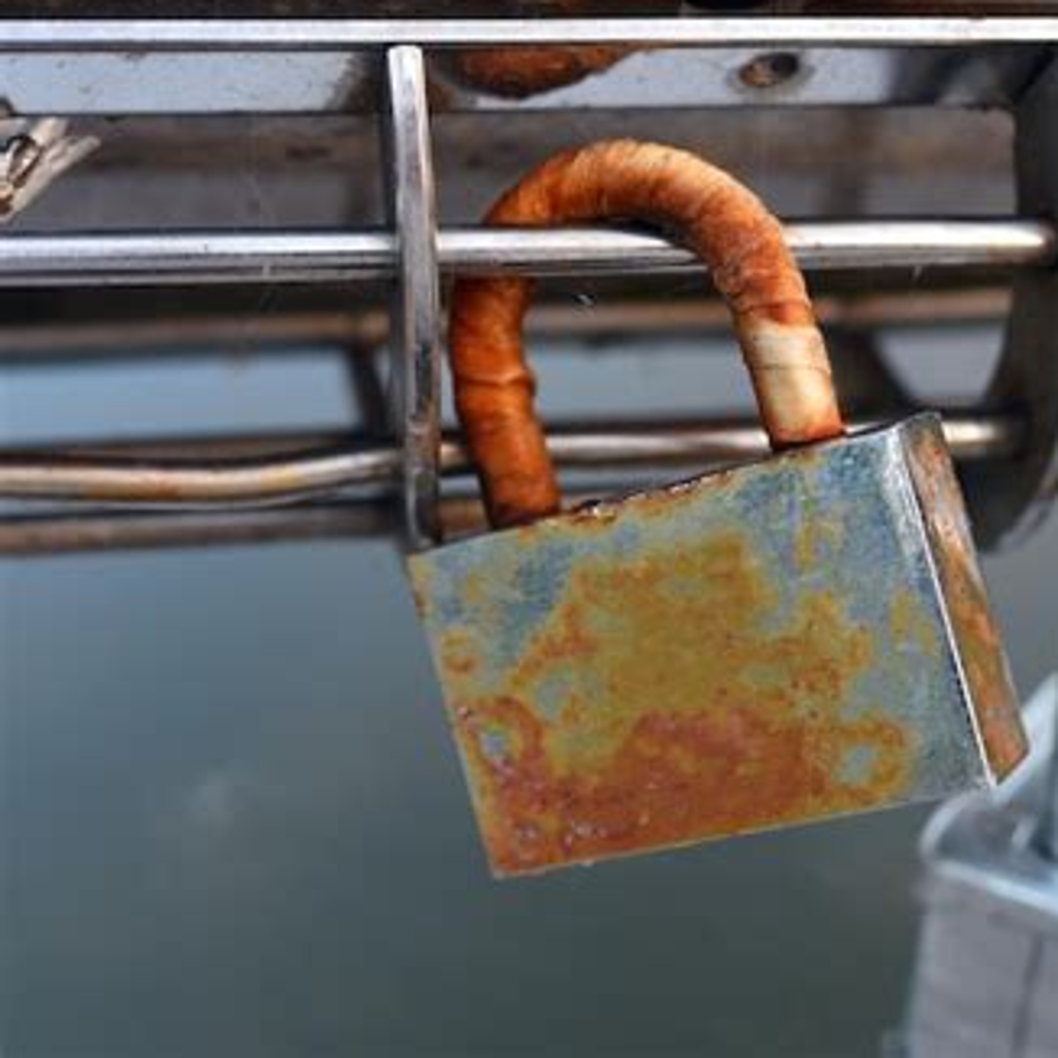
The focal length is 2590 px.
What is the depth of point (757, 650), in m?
0.250
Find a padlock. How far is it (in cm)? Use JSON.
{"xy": [702, 579], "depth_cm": 24.9}
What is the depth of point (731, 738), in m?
0.252
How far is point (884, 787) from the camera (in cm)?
25.0
